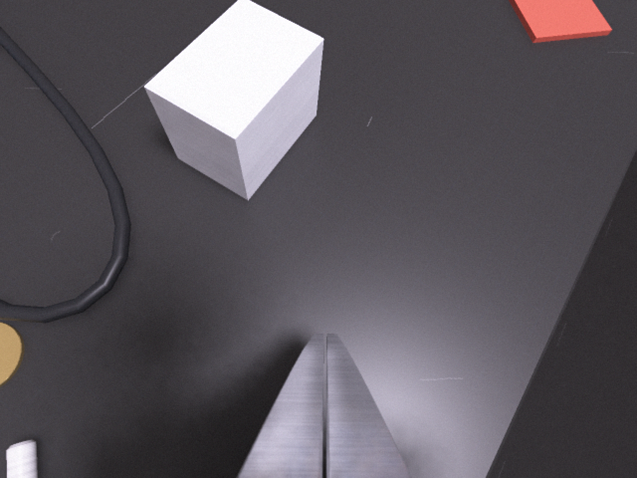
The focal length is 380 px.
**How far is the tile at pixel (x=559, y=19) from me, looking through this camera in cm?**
About 22 cm

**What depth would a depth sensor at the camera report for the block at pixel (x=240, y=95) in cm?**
About 13 cm

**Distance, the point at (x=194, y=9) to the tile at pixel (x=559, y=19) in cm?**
About 21 cm

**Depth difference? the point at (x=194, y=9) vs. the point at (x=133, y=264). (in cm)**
About 6 cm

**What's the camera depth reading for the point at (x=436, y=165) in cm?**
About 18 cm

